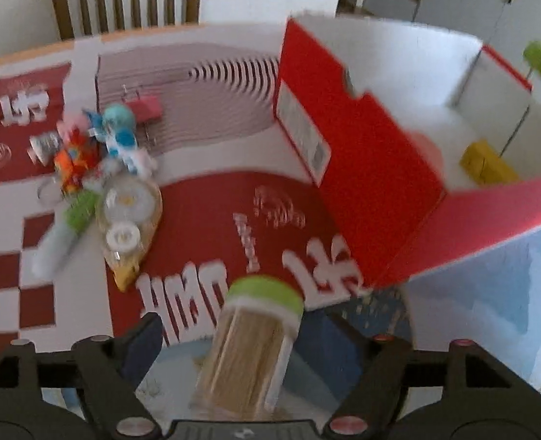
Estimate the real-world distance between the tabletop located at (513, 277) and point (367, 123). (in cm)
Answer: Roughly 20.8 cm.
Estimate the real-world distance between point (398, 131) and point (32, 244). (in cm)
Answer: Roughly 25.8 cm.
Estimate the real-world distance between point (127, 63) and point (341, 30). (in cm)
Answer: Roughly 24.6 cm.
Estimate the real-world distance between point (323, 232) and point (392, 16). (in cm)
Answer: Roughly 275.4 cm.
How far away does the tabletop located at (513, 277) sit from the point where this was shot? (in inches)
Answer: About 11.0 in from the camera.
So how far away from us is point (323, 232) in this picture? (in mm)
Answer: That's 271 mm.
